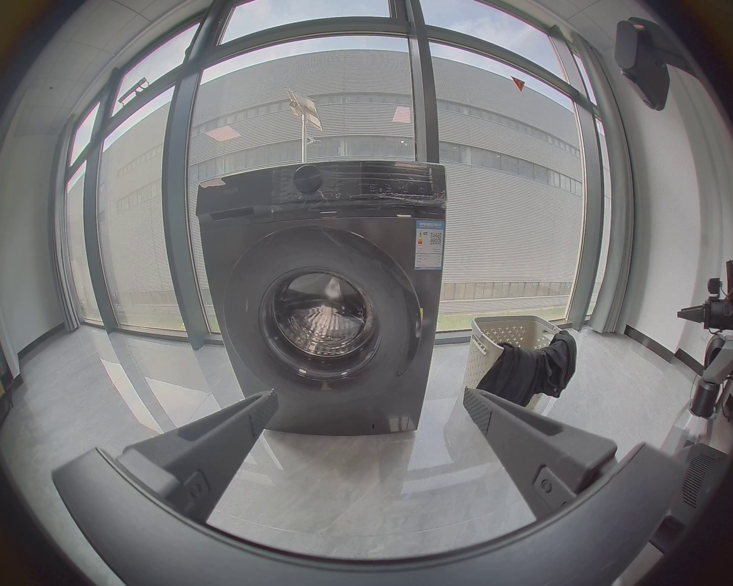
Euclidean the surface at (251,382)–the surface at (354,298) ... 414 mm
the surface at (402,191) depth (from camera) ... 372 mm
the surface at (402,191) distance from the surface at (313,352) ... 474 mm
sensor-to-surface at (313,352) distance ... 548 mm
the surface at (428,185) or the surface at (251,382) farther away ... the surface at (251,382)
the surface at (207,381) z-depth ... 821 mm
